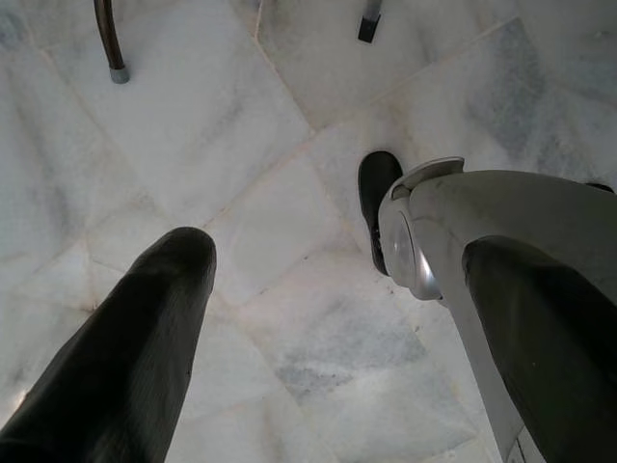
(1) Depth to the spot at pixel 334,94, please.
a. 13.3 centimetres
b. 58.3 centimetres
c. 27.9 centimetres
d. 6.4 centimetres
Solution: b
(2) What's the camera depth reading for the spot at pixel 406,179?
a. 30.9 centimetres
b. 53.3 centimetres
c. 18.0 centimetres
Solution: a
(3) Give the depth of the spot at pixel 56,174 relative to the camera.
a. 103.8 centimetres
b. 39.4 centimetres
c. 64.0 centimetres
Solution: c
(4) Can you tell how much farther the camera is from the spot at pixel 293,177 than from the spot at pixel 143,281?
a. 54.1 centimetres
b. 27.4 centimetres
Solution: a
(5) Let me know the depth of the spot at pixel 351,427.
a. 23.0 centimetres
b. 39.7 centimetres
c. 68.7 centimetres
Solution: c
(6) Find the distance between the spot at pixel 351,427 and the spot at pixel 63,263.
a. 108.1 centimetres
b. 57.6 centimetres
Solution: b
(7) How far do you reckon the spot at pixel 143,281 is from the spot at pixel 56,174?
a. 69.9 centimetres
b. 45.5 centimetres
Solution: a
